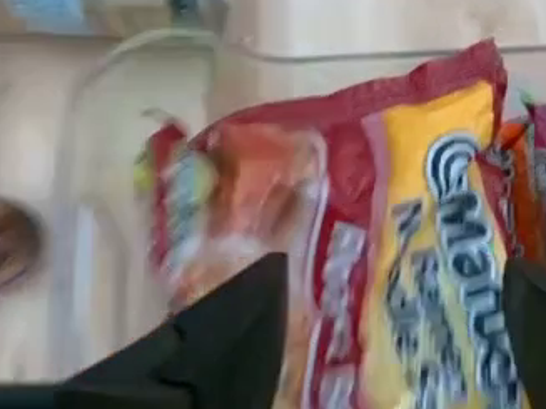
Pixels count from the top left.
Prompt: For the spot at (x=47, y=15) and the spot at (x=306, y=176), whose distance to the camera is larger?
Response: The spot at (x=47, y=15).

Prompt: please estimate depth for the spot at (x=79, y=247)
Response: 26.4 cm.

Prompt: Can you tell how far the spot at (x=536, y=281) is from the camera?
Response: 8.6 cm.

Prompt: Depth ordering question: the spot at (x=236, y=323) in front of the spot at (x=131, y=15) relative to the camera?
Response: Yes.

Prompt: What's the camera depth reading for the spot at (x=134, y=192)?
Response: 26.7 cm.

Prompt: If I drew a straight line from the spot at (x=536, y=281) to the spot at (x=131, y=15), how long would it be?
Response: 21.4 cm.

